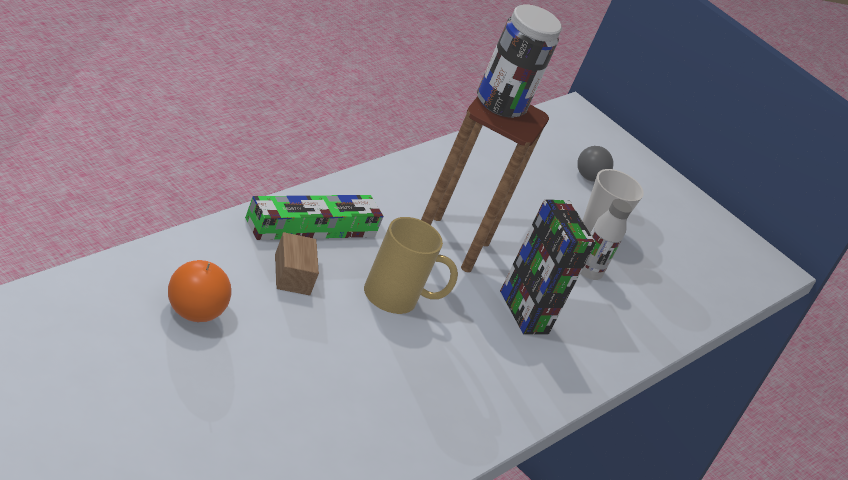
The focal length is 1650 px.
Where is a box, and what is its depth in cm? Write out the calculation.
Position in the image: (314, 216)
Endpoints: (245, 218), (382, 215)
Span in pixels = sqrt((382 - 245)^2 + (218 - 215)^2) = 137 px
Actual span: about 19.1 cm
Distance = focal length * actual span / span in pixels = 1650 * 19.1 / 137 = 230.0 cm
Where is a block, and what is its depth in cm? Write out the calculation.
Position in the image: (296, 264)
Endpoints: (291, 291), (302, 236)
Span in pixels = sqrt((302 - 291)^2 + (291 - 236)^2) = 56 px
Actual span: about 7.8 cm
Distance = focal length * actual span / span in pixels = 1650 * 7.8 / 56 = 229.8 cm
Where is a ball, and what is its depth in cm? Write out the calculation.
Position in the image: (594, 162)
Endpoints: (580, 171), (608, 151)
Span in pixels = sqrt((608 - 580)^2 + (171 - 151)^2) = 34 px
Actual span: about 5.5 cm
Distance = focal length * actual span / span in pixels = 1650 * 5.5 / 34 = 266.9 cm
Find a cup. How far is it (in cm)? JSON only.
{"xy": [609, 192], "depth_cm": 243.8}
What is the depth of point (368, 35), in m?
4.23
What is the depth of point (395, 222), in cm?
216.5
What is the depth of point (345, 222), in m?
2.26
